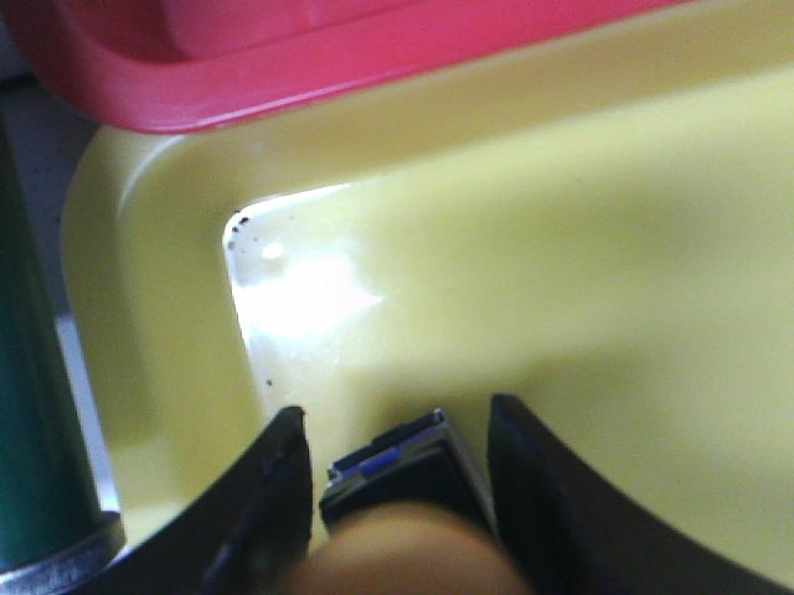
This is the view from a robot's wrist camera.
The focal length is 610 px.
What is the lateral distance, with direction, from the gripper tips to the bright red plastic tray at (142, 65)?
Something like 0.056 metres to the left.
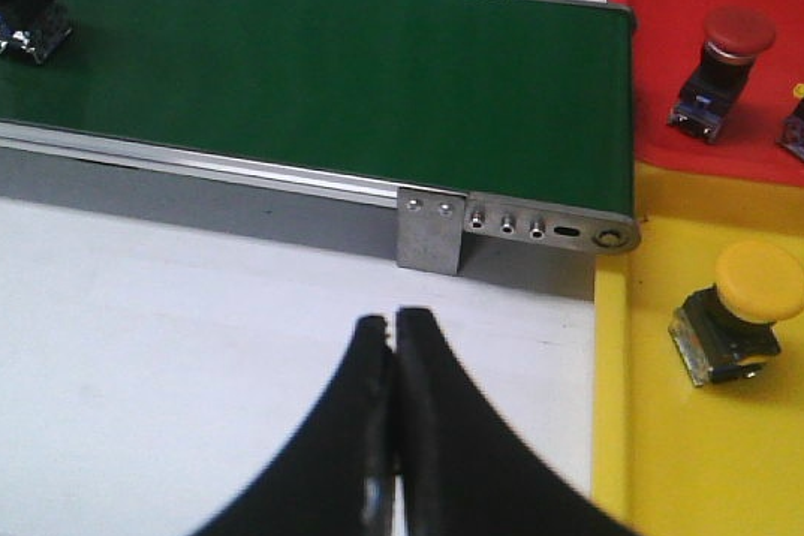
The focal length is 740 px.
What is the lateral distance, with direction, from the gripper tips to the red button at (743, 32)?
Something like 0.187 metres to the right.
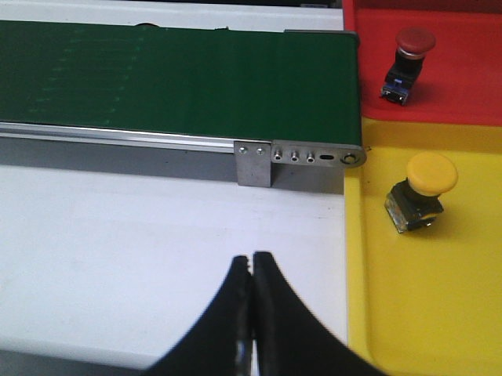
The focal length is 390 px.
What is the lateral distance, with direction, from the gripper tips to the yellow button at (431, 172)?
Something like 0.136 metres to the right.
